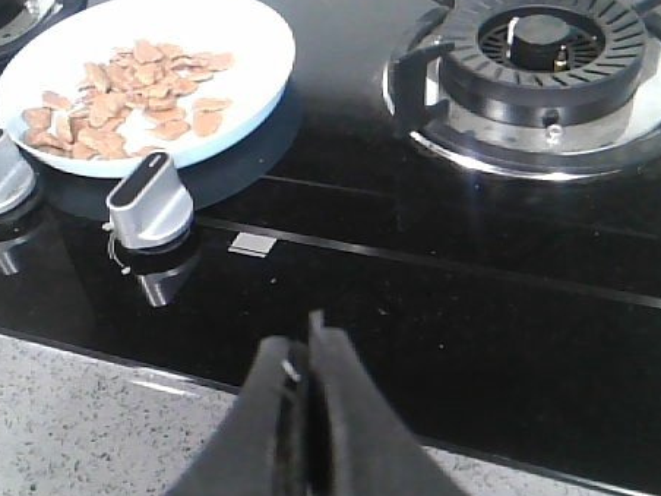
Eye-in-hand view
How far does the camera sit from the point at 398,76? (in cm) It's about 35.9 cm away.
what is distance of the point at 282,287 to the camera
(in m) 0.338 m or so.
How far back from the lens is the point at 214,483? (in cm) Looks like 7.5 cm.
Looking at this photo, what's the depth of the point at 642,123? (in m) Close to 0.384 m.
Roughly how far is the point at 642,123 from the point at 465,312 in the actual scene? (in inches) That's roughly 6.0 in.
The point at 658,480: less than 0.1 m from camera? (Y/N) N.
